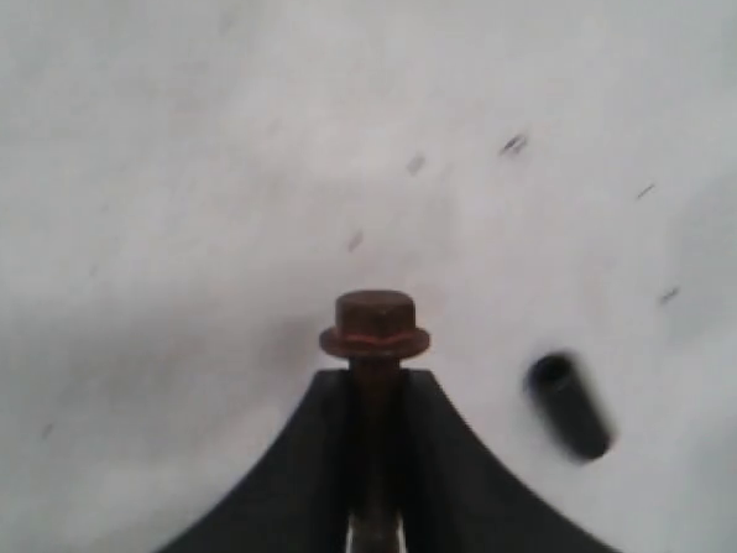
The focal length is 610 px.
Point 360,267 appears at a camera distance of 15.4 centimeters.
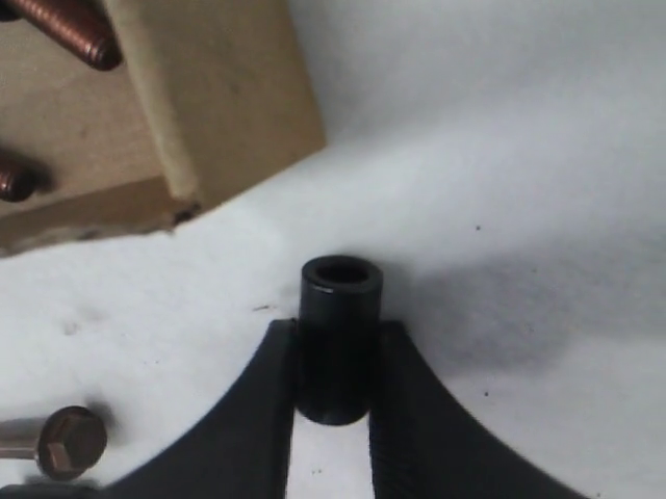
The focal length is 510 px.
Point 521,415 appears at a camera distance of 11.6 centimeters.
